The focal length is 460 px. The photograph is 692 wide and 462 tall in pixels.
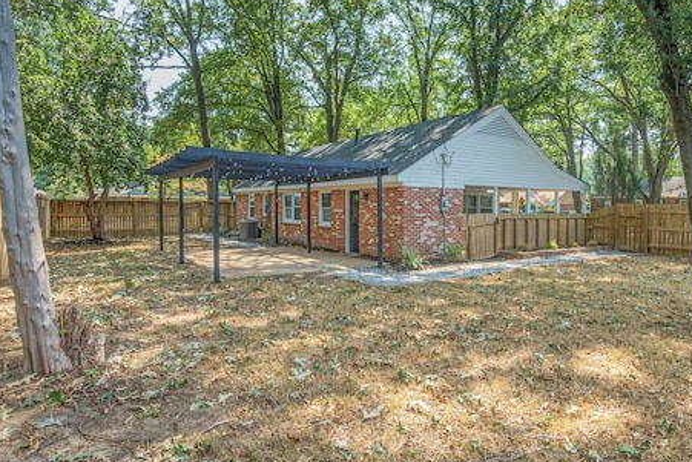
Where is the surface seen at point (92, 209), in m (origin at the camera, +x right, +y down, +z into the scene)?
(-9.33, -0.86, 18.04)

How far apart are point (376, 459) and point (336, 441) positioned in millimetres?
342

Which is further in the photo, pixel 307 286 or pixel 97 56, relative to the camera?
pixel 97 56

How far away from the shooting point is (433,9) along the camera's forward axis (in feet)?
68.9

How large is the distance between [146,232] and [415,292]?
17.6 m

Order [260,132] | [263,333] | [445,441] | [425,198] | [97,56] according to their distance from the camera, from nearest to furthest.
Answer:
[445,441]
[263,333]
[425,198]
[97,56]
[260,132]

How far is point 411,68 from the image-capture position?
2570cm

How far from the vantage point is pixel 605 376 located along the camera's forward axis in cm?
391

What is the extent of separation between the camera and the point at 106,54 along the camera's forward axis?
16688 millimetres

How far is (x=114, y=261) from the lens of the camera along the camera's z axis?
1277cm

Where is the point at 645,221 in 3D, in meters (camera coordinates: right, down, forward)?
(9.20, -0.28, 13.11)

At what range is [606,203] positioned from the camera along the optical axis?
29605 millimetres

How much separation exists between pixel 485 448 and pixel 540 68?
59.6 ft

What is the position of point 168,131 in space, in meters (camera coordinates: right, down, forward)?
(-9.22, -5.31, 24.76)

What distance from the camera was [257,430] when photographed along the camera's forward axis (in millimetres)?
3308

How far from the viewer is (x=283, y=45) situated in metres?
23.6

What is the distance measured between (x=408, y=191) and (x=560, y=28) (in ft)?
33.7

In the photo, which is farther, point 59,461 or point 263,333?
point 263,333

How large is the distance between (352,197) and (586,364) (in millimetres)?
10339

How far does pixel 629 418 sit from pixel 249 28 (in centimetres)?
2289

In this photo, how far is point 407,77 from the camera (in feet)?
86.9

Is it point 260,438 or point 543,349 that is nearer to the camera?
point 260,438

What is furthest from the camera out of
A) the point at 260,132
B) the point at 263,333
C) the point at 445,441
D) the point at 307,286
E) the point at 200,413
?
the point at 260,132
